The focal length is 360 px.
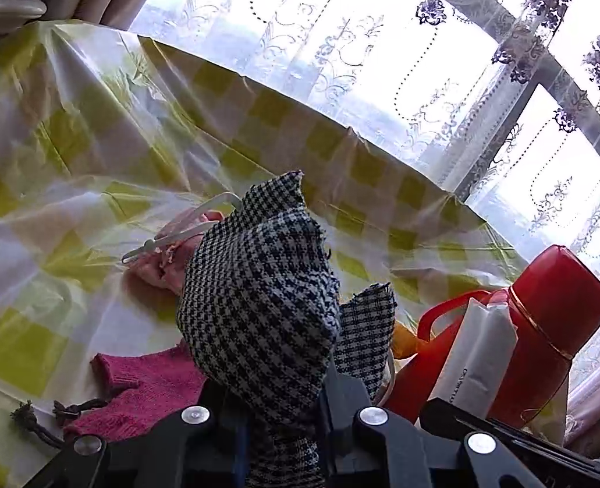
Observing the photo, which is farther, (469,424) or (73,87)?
(73,87)

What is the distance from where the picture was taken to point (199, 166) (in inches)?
19.86

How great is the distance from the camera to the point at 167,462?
58 mm

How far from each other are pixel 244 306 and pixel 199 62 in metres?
0.578

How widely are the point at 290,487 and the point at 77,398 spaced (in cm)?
16.3

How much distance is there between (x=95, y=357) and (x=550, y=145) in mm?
944

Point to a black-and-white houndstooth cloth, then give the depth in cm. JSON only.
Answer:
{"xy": [261, 310], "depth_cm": 8.5}

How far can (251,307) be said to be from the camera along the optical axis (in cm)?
8.6

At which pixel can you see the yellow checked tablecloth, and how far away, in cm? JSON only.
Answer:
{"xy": [14, 222], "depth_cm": 22.0}

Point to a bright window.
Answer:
[404, 24]

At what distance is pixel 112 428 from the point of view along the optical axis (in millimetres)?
152

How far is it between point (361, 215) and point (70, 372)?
553 mm

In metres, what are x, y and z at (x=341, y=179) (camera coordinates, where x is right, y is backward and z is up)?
(0.076, -0.638, 0.116)

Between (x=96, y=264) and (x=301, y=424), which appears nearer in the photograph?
(x=301, y=424)

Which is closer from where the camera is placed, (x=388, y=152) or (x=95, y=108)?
(x=95, y=108)

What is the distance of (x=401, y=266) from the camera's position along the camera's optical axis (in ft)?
2.074

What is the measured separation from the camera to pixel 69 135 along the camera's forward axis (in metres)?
0.304

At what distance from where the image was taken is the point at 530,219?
794mm

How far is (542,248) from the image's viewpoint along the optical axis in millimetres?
819

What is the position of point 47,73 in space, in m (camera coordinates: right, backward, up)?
(-0.241, -0.254, 0.168)
